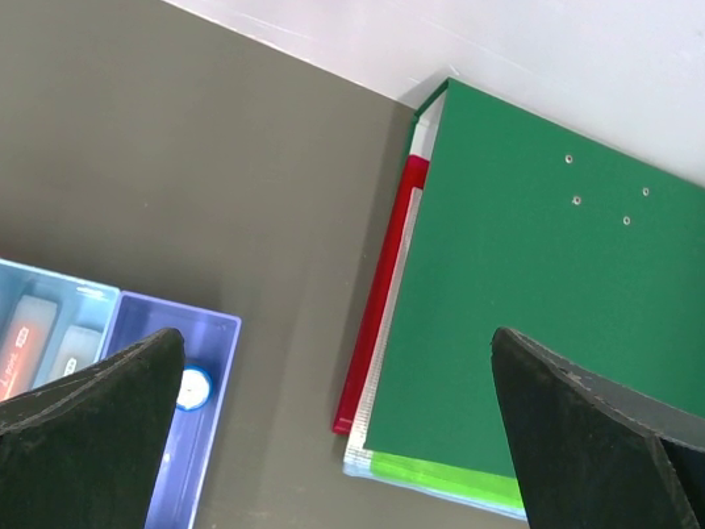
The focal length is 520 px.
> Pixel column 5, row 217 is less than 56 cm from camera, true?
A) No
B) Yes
B
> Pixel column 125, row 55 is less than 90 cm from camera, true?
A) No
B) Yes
B
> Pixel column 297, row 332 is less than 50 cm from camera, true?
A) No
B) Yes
B
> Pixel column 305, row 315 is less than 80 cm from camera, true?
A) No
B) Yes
B
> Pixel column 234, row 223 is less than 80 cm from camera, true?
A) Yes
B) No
A
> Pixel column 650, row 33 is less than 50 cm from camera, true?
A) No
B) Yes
B
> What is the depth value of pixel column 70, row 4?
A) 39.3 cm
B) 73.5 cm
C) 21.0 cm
A
